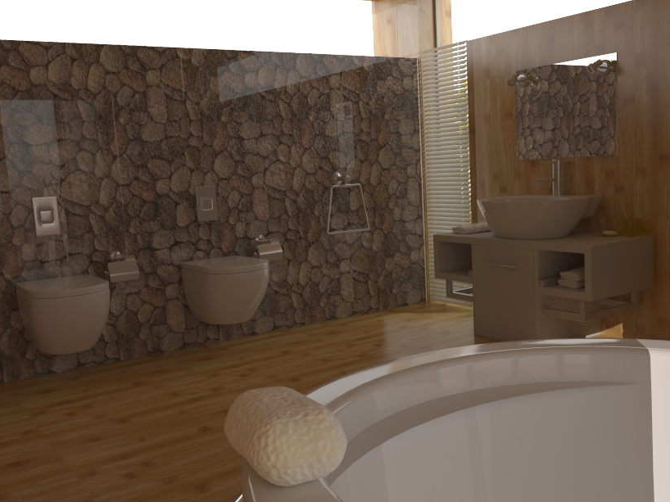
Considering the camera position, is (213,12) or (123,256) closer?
(123,256)

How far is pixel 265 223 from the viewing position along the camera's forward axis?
4461 mm

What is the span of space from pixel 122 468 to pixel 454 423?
1752 millimetres

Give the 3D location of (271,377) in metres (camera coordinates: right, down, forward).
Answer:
(-0.31, 0.62, 3.56)

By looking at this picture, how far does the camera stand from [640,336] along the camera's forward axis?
3799 millimetres

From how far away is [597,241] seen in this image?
3.55 metres

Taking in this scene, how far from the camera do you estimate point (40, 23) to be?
370 centimetres

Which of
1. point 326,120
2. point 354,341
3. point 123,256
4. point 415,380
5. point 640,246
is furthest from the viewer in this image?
point 326,120

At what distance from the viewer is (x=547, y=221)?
12.3ft

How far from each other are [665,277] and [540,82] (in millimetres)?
1318

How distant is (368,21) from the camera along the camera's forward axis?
188 inches

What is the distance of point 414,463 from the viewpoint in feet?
3.61

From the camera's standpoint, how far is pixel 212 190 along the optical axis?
4.24 m

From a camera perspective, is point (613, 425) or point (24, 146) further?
point (24, 146)

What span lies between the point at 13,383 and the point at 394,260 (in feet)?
8.24

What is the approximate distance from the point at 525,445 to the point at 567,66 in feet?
10.7

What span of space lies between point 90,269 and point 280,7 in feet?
6.28

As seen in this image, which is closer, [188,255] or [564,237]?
[564,237]

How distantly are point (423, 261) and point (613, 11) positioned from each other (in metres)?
2.09

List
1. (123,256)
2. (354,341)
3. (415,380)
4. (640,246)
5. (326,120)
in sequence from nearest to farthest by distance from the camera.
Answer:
(415,380)
(640,246)
(123,256)
(354,341)
(326,120)

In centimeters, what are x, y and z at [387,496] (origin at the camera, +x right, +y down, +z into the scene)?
(8, 36, 105)

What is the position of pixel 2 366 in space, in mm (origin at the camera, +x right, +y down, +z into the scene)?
(-1689, 587, 3695)

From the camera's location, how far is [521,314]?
151 inches
